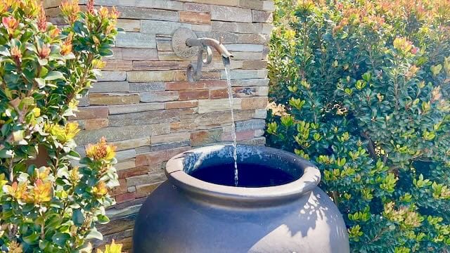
What gripper opening do I need for the round wall plate, in metres? Reply in plain English. The breadth of the round wall plate is about 0.11 m.
What's the range from the camera to the pot lip, in metres? Reply in plain English. The depth of the pot lip is 1.61 m.
What does the pot lip measure lengthwise, in metres? Reply in plain English. The estimated length of the pot lip is 0.45 m.
How big is the falling water along its longest side, in metres? Reply in plain English. The span of the falling water along its longest direction is 0.45 m.
